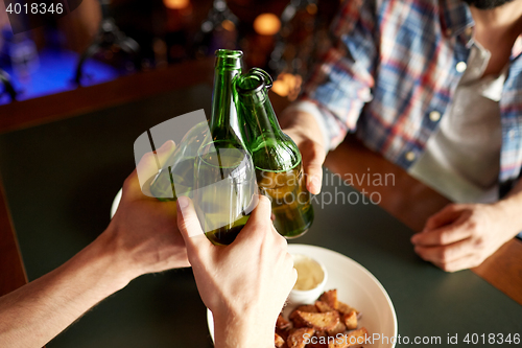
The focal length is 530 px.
How far is it from the potato wedge at [317, 320] over to the white plate at [349, 293] in inches? Answer in a sentence.

It comes to 3.2 inches.

Please estimate the real-world length of the small white dip bowl at [307, 280], taking its longest visible dimension. Answer in inches. Tell me briefly.

Maybe 2.4 inches.

Okay, and how long is the white plate at [349, 293] in inches? Tell me briefly.

Somewhere around 9.8 inches.

More than 4 inches wide: is that true of the green glass beer bottle at [224, 162]? Answer yes or no.

No

